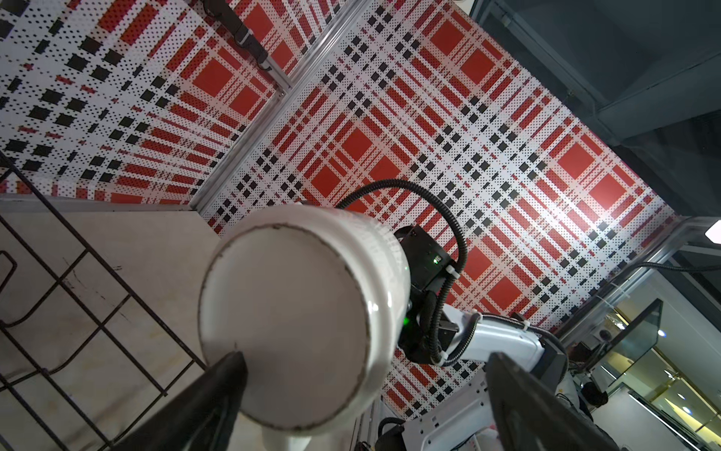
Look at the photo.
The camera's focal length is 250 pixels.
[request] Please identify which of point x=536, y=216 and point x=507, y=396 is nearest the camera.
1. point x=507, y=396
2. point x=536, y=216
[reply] 1
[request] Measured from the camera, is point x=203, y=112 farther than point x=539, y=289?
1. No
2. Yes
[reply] 1
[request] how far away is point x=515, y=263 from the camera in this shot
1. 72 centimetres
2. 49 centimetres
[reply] 1
